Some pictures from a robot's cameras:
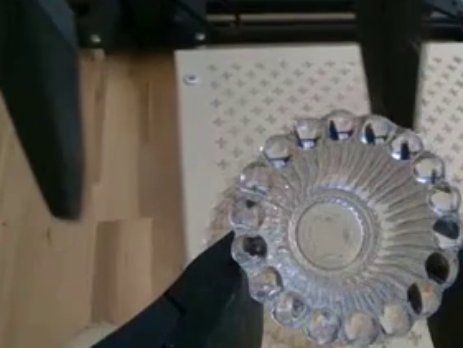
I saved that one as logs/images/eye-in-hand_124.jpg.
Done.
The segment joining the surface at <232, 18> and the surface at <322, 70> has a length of 29.1 cm.
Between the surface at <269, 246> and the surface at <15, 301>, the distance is 38.4 cm.
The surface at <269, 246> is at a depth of 8.7 cm.
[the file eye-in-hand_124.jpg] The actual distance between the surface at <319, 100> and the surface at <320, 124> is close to 25.9 cm.
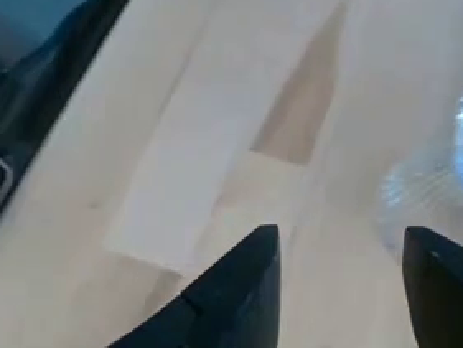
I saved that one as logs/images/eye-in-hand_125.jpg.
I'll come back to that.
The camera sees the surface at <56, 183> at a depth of 27.9 cm.
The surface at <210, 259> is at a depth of 25.5 cm.
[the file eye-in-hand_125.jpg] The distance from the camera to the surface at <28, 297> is 25.6 cm.
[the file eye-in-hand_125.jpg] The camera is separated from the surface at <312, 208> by 26.1 cm.
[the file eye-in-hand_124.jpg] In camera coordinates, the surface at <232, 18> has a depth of 62.2 cm.
